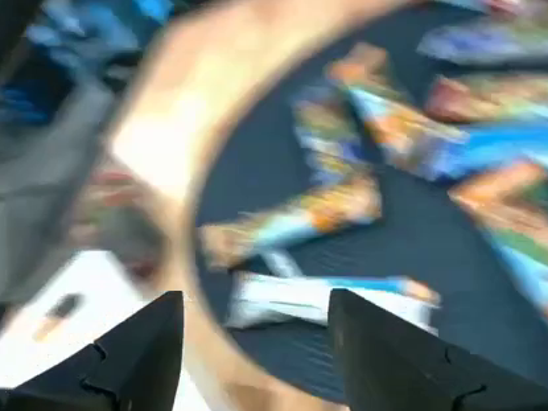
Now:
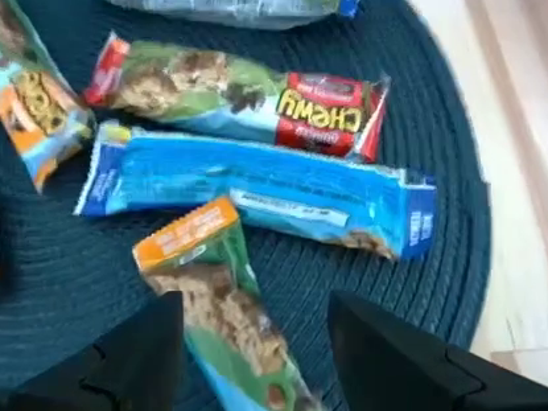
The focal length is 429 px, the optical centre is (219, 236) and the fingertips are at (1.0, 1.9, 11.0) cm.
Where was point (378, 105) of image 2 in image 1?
out of view
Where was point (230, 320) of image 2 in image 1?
[528, 221]
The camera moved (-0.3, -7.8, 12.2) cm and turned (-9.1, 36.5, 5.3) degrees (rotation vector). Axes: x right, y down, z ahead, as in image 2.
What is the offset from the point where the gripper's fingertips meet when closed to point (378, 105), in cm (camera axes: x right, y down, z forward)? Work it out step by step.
Match in image 1: out of view, so can't triangulate
Depth by eye ≈ 17.1 cm
Right of the camera = (x - centre x) * depth / focal length = (378 - 219) * 17.1 / 429 = 6.3 cm
Down from the camera = (y - centre y) * depth / focal length = (105 - 236) * 17.1 / 429 = -5.2 cm
From the fingertips = (right, down, depth) - fingertips = (6.3, -5.2, 17.1) - (1.0, 1.9, 11.0) = (5.3, -7.1, 6.1) cm
Between the fingers? no
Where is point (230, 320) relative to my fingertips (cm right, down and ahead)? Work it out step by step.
Match in image 1: (528, 221)
Lens distortion: small
Without the rotation = (528, 221) rotated by (9.1, -36.5, -5.3) degrees = (211, 147)
Disparity in y = 147 - 320 = -173 px
Pixels from centre = 147 - 236 = -89 px
Depth = (focal length * move down - pixels from centre * move ahead) / disparity = (429 * (-7.8) - (-89) * 12.2) / (-173) = (-3346.2 - (-1085.8)) / (-173) = -2260.4 / (-173) = 13.1 cm
Right of the camera = (x - centre x) * depth / focal length = (230 - 219) * 13.1 / 429 = 0.3 cm
Down from the camera = (y - centre y) * depth / focal length = (320 - 236) * 13.1 / 429 = 2.6 cm
From the fingertips = (right, down, depth) - fingertips = (0.3, 2.6, 13.1) - (1.0, 1.9, 11.0) = (-0.7, 0.7, 2.1) cm
Between the fingers? no
